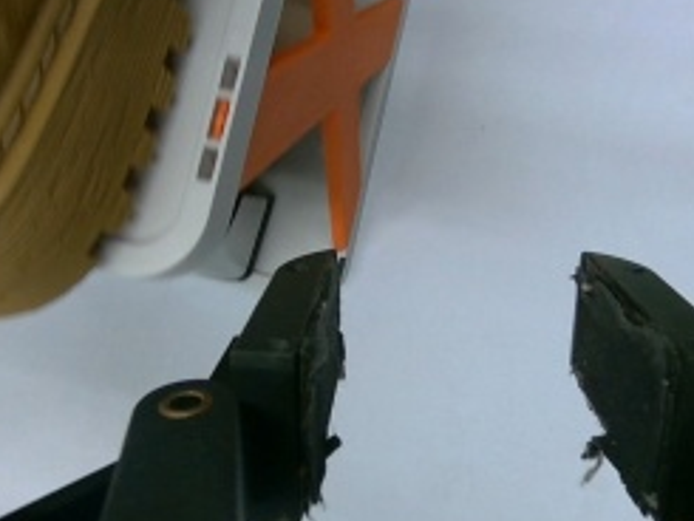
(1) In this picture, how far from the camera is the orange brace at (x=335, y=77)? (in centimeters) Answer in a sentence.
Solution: The camera is separated from the orange brace at (x=335, y=77) by 25.8 centimeters.
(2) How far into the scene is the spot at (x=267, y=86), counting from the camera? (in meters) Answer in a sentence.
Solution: The spot at (x=267, y=86) lies at roughly 0.208 meters from the camera.
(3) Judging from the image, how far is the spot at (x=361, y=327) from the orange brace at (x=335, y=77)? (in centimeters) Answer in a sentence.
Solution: A string stretched from the spot at (x=361, y=327) to the orange brace at (x=335, y=77) would measure 13.8 centimeters.
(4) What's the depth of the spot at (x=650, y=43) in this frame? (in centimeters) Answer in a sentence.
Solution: Looking through the camera, the spot at (x=650, y=43) is about 31.5 centimeters away.
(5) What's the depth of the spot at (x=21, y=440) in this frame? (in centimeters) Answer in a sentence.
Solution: The spot at (x=21, y=440) appears at a camera distance of 37.5 centimeters.
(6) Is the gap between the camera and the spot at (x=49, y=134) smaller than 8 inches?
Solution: yes
